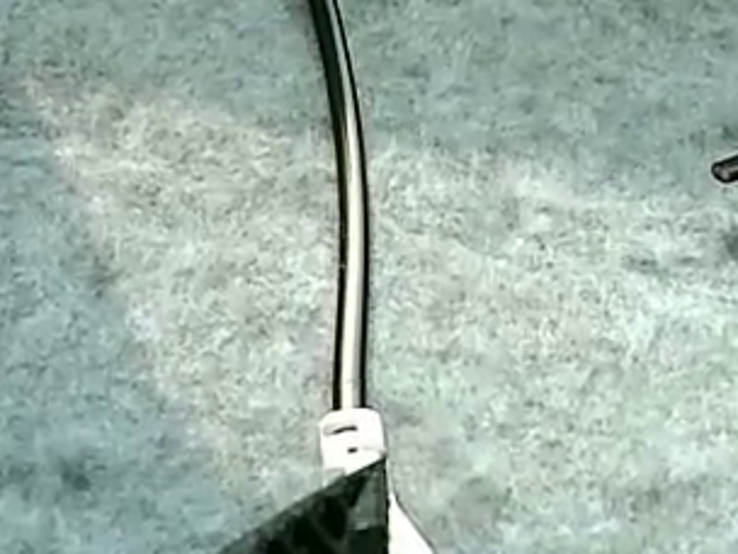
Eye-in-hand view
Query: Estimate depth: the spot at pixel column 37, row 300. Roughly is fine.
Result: 0.19 metres
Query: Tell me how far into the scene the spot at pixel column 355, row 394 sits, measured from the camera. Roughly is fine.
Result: 0.17 metres
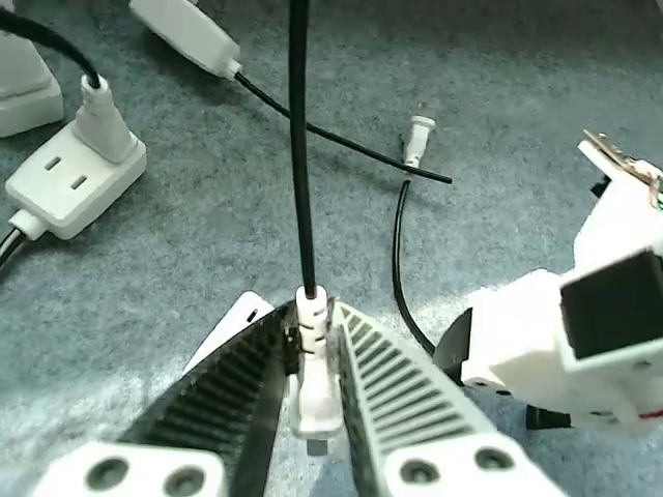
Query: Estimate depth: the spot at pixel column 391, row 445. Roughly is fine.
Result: 0.08 metres
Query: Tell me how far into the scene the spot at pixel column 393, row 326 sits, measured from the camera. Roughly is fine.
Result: 0.24 metres
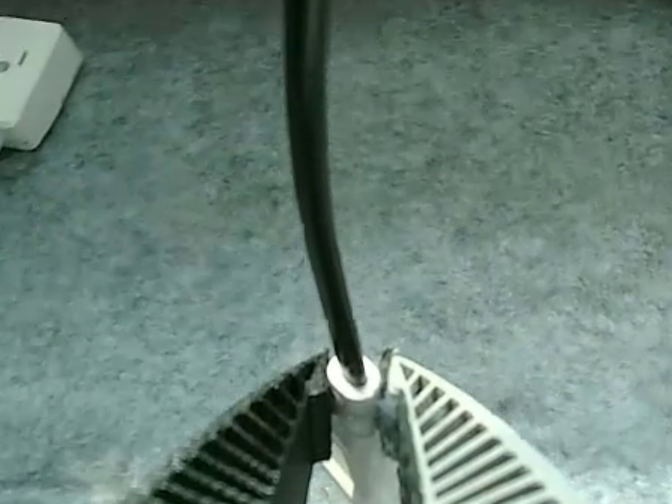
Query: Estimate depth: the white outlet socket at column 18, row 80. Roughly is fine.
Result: 0.26 metres
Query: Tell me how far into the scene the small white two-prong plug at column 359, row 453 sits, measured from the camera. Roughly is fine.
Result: 0.12 metres
